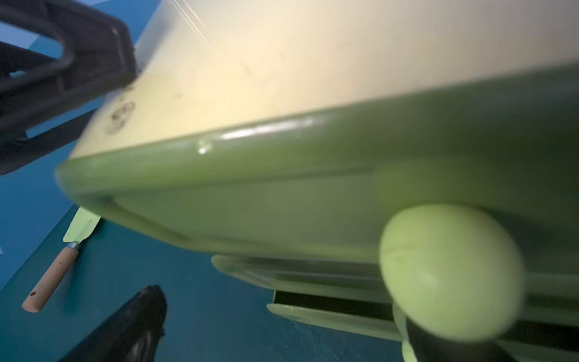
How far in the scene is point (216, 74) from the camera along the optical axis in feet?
0.194

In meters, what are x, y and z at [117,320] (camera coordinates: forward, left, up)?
(0.074, 0.050, -0.037)

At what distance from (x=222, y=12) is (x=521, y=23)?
0.238 feet

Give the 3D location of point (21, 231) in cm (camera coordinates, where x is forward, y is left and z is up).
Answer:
(44.7, 49.2, -8.5)

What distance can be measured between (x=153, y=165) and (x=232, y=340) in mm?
248

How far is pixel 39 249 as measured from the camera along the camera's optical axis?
459 mm

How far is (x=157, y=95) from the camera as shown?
63mm

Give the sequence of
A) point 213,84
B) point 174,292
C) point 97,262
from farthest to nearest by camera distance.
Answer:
point 97,262 → point 174,292 → point 213,84

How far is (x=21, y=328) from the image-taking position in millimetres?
369

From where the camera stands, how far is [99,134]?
0.205 ft

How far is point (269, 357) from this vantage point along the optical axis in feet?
0.773

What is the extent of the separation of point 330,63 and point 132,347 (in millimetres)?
96

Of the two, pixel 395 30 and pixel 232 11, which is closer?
pixel 395 30

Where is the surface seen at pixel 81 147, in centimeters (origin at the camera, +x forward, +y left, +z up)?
(6.4, 5.5, 0.8)

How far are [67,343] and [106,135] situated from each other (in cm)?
40.6

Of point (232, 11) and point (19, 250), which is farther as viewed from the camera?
point (19, 250)

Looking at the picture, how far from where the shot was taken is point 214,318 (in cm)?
27.0

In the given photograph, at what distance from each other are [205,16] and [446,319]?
0.097 metres

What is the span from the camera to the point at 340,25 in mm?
51

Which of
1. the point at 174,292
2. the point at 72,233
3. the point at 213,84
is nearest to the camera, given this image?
the point at 213,84

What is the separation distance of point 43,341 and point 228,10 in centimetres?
47.9

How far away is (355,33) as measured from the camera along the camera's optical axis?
48 millimetres
